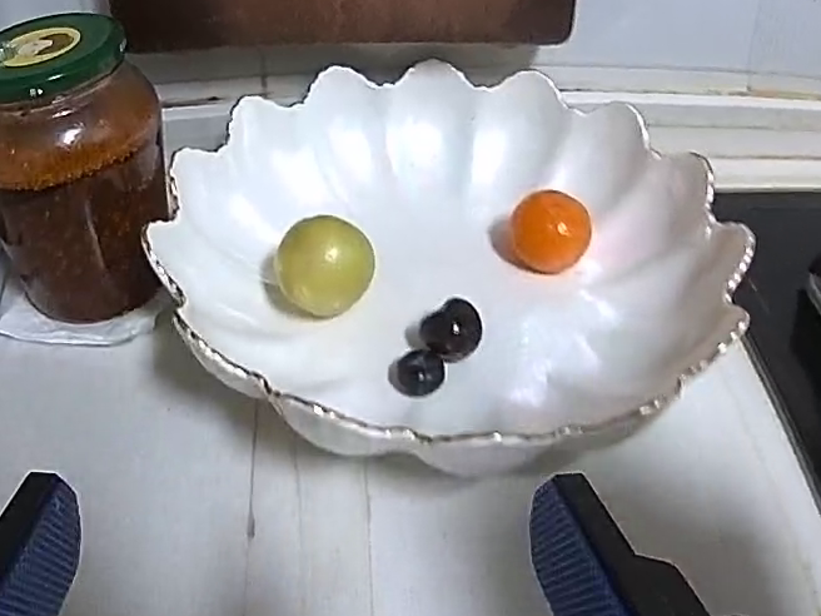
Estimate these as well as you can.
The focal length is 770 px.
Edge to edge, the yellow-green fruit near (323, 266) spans 1.8 inches.
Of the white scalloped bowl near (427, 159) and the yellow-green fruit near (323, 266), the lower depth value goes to the yellow-green fruit.
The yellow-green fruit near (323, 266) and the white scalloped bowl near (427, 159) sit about 5.6 inches from each other.
